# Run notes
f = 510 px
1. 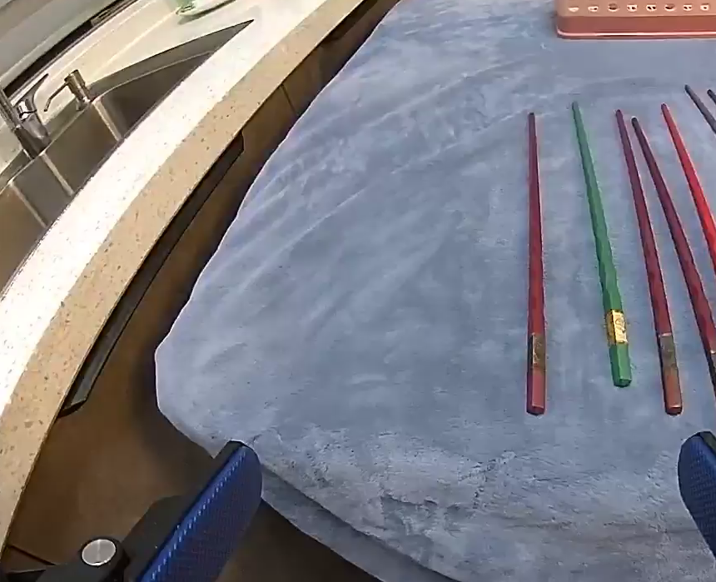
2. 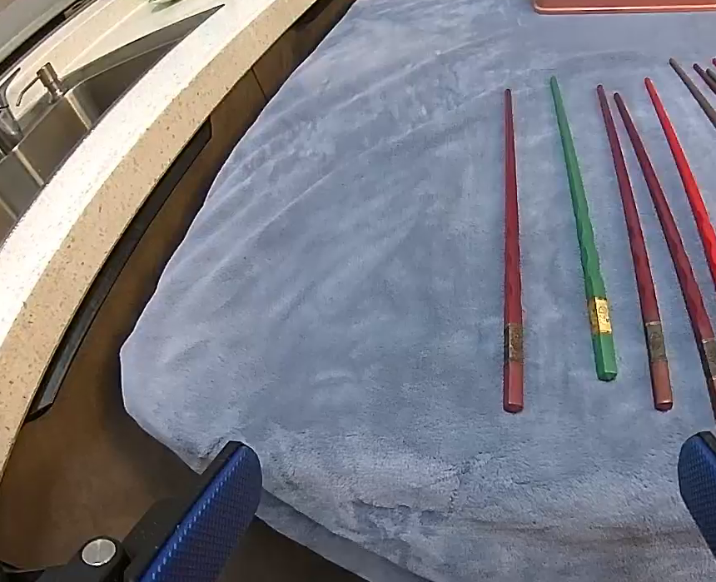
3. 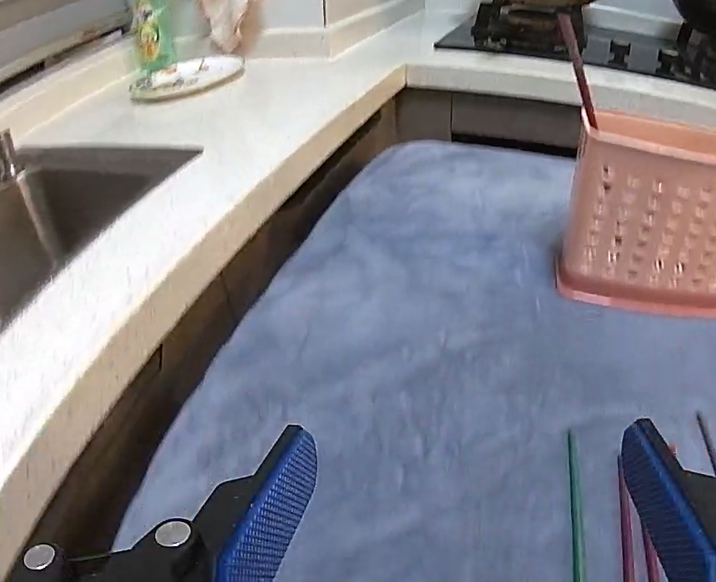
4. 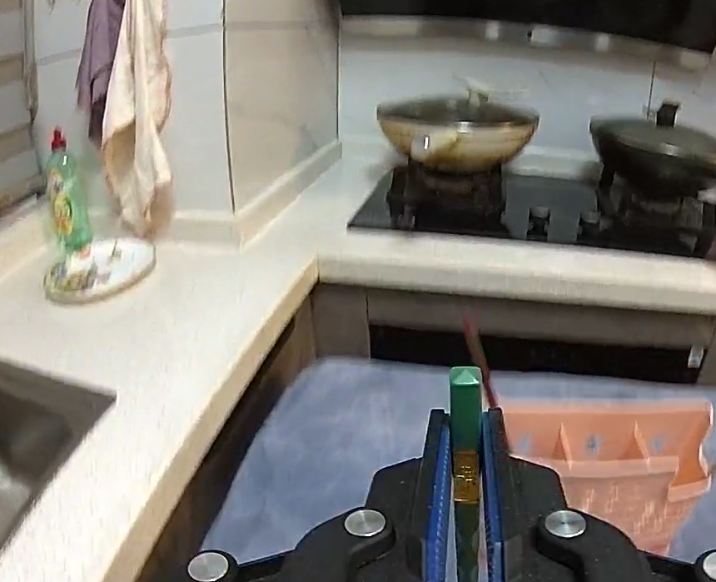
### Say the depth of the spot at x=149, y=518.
0.396m

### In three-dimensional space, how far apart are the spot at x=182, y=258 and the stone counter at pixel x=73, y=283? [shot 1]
0.112m

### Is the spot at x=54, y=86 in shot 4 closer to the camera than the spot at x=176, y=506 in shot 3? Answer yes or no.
No

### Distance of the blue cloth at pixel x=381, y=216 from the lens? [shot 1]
0.333m

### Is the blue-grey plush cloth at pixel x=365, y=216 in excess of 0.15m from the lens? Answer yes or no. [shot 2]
Yes

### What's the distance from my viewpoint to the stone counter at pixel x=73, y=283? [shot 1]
0.317m

